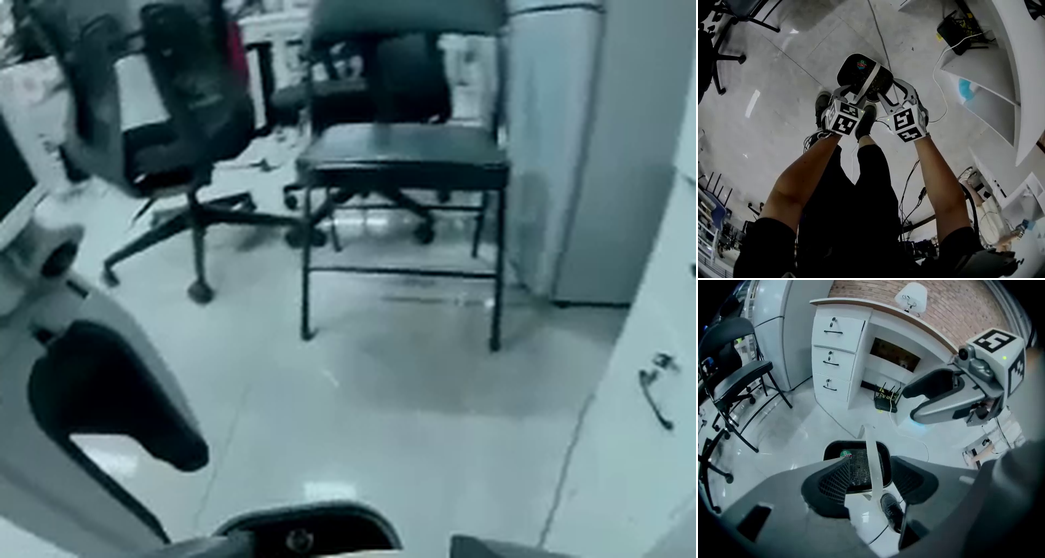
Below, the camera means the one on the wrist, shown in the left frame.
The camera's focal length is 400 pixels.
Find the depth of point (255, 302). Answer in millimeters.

Close to 1093 millimeters.

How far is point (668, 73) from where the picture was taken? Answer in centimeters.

I'd say 66.1 centimeters.

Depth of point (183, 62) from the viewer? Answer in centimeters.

Maybe 89.2 centimeters.

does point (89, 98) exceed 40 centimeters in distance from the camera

Yes.

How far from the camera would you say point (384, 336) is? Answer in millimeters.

That's 930 millimeters.

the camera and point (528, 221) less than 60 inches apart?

Yes.

